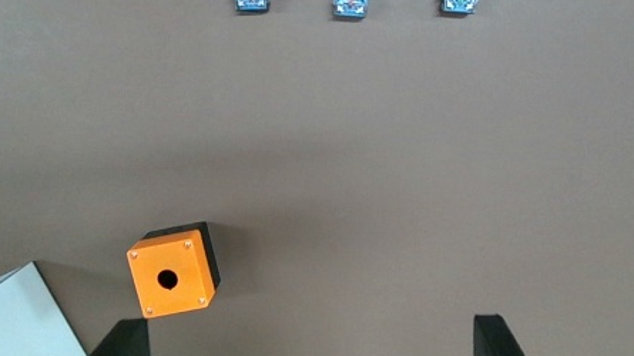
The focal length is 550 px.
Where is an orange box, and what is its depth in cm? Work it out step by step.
Position in the image: (171, 262)
Opposite edges: (164, 230), (184, 311)
Size in the image = √((184 − 164)² + (311 − 230)²) = 83 px
Physical size ≈ 9.1 cm
Depth = focal length × physical size / size in the image = 550 × 9.1 / 83 = 60.3 cm
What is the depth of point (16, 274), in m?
0.600
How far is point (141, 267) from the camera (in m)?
0.579
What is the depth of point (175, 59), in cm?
61.1
